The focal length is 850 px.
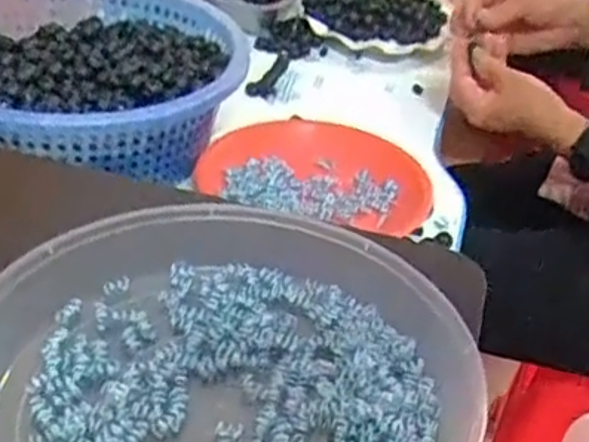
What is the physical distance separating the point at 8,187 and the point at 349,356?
268mm

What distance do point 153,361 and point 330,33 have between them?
2.230ft

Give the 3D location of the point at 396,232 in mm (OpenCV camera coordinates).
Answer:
(87, 10, 717)

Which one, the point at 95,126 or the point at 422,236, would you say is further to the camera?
the point at 422,236

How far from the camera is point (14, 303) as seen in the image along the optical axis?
1.415 ft

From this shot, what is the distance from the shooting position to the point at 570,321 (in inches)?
32.19

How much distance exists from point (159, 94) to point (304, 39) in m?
0.347

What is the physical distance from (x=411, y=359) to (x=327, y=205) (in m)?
0.313

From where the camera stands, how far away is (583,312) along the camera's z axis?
2.638ft

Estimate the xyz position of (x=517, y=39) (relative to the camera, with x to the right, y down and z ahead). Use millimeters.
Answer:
(223, -182, 854)

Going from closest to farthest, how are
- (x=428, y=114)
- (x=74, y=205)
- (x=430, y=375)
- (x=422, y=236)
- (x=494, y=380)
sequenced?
(x=430, y=375) → (x=74, y=205) → (x=422, y=236) → (x=428, y=114) → (x=494, y=380)

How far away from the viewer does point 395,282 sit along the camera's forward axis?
44.6 cm

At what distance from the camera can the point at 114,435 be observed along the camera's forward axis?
37.2 centimetres

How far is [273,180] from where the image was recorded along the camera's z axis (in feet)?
2.422

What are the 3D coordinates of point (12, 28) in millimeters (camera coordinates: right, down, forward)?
(-267, -181, 834)

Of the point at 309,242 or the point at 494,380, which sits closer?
the point at 309,242

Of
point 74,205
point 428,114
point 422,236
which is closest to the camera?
point 74,205

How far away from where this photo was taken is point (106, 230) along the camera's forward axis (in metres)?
0.454

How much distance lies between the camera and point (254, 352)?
1.383 ft

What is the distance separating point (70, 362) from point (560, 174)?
0.694 meters

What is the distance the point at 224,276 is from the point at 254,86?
469mm

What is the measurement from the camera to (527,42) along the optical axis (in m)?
0.862

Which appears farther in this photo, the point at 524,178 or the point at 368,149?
the point at 524,178
